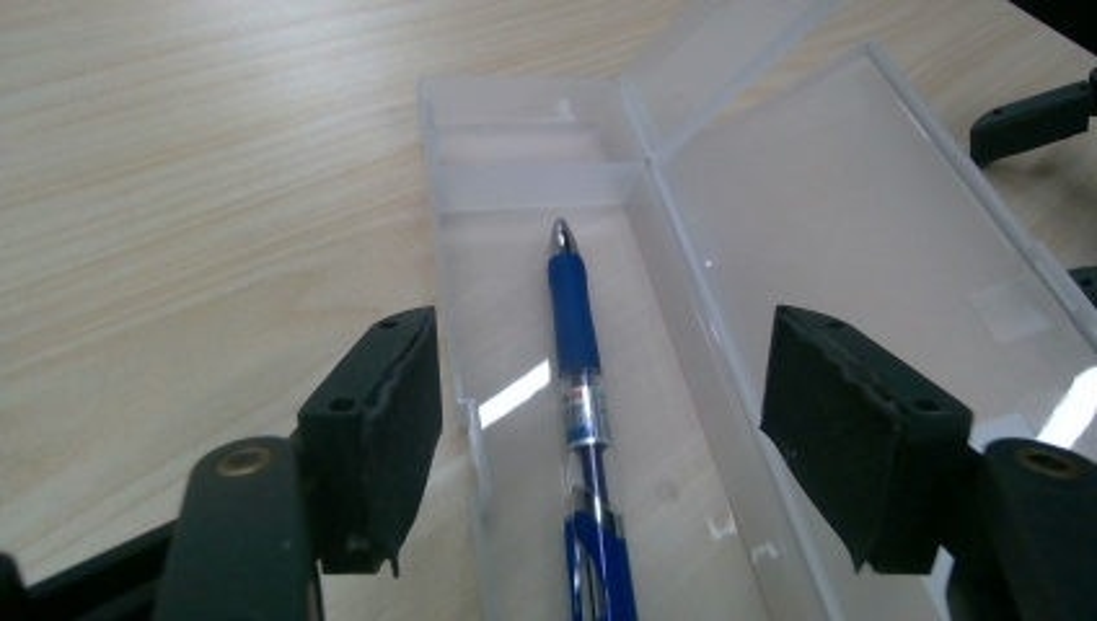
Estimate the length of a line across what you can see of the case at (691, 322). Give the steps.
True size ≈ 14.4 cm
Endpoints: (449, 347), (1072, 285)
Apparent size = √((1072 − 449)² + (347 − 285)²) = 626 px
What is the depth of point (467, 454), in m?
0.146
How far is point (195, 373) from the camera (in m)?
0.144
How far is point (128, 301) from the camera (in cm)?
15.1
